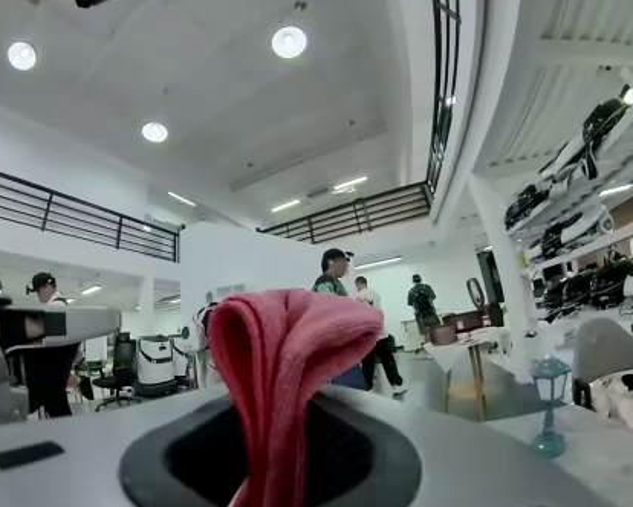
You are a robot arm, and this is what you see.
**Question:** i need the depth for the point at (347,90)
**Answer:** It's 15 feet away.

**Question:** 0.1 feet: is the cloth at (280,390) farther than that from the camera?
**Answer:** yes

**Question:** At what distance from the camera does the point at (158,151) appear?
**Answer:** Roughly 15 feet.

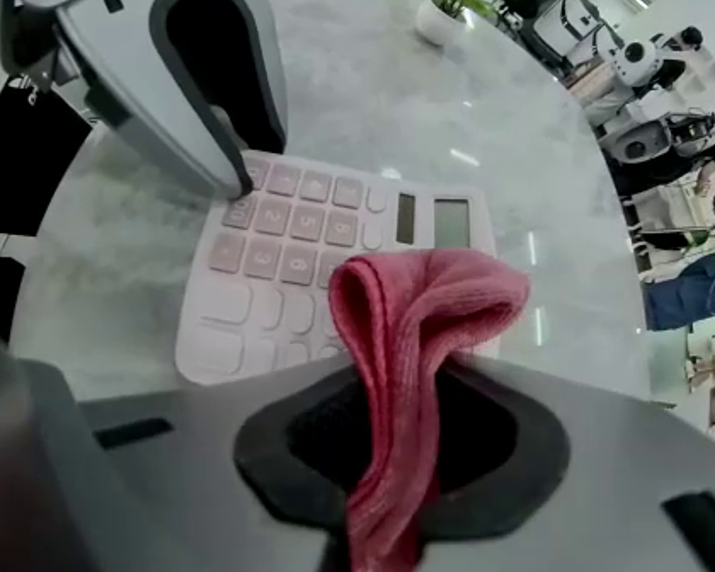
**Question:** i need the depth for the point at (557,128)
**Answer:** It's 1 foot away.

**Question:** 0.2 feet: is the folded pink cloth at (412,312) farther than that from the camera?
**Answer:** yes

